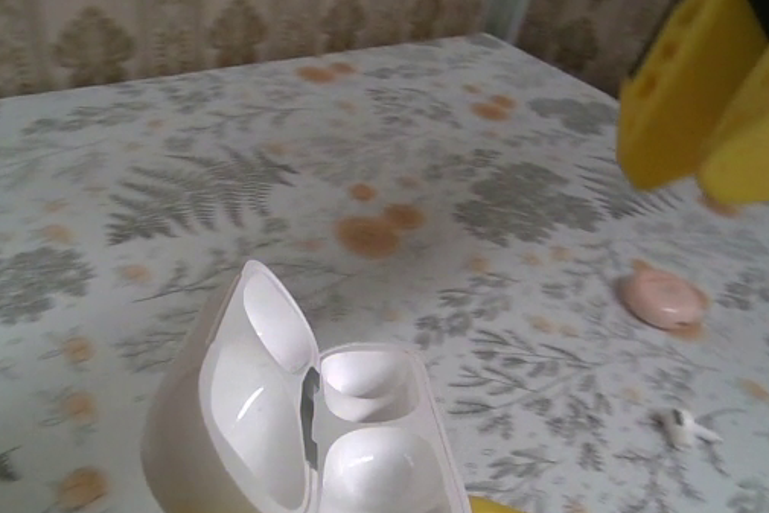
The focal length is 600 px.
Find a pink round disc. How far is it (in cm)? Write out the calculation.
Pixel: (661, 299)
Edge pixels: (625, 284), (703, 316)
Size in the image = sqrt((703 - 625)^2 + (316 - 284)^2) = 84 px
Actual size ≈ 5.4 cm
Depth = focal length * actual size / size in the image = 600 * 5.4 / 84 = 38.6 cm
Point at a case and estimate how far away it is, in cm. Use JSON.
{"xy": [276, 440], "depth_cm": 7.2}
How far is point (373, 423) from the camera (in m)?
0.084
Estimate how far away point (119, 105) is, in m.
0.477
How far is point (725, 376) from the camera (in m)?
0.375
